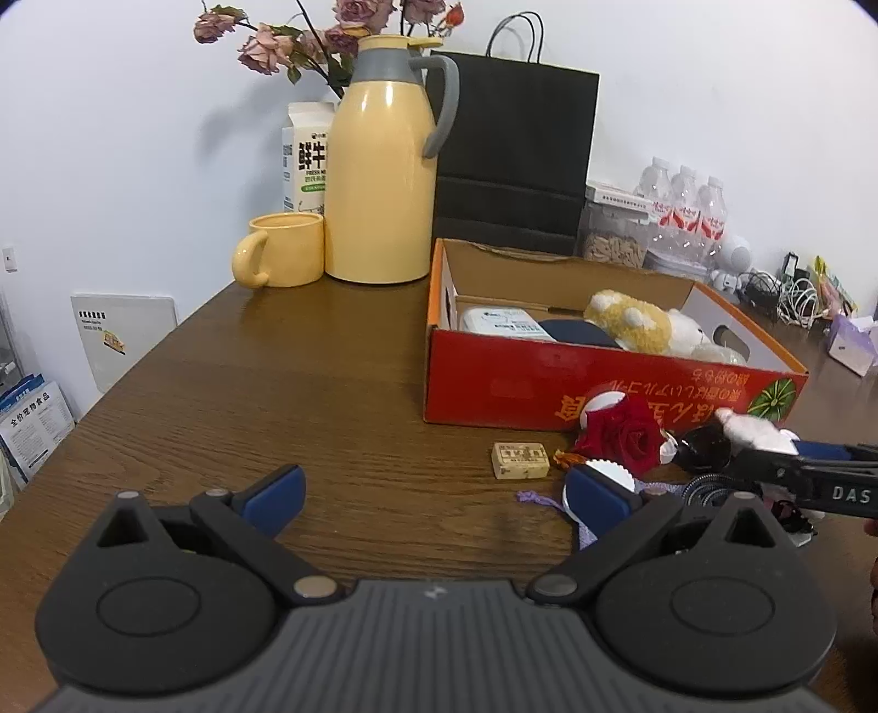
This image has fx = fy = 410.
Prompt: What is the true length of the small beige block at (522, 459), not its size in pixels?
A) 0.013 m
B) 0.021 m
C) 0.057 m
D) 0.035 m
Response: D

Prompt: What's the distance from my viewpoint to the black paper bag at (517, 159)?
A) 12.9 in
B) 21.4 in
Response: B

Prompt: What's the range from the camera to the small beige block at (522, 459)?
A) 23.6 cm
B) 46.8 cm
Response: A

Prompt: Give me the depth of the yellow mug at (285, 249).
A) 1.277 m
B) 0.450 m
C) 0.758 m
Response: B

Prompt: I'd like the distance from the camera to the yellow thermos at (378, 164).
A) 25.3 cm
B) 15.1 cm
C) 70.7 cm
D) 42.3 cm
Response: D

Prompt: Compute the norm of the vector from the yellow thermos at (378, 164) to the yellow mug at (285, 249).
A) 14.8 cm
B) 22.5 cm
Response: A

